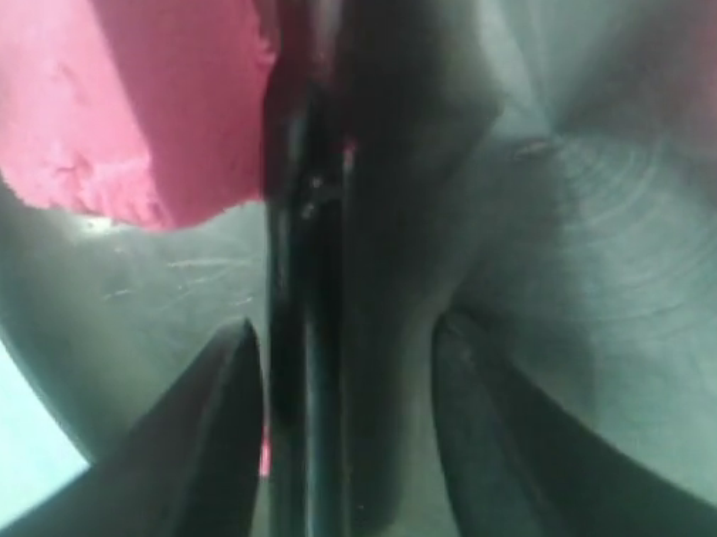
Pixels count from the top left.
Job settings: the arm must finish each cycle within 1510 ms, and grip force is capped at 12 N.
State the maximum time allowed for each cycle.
Each cycle must finish within 1510 ms.

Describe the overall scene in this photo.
A close-up, blurry view shows a shiny grey metal surface with a curved edge and a bright pink, rough-edged piece at the upper left. A long, dark, upright object runs down the middle, with two dark gripper fingers reaching in from the bottom on either side of it.

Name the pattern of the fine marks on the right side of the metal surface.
Curved, concentric lines

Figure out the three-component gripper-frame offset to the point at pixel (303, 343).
Left: 0.5 cm, up: 1.6 cm, back: 0.2 cm.

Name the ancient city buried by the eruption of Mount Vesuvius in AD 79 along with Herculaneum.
Pompeii

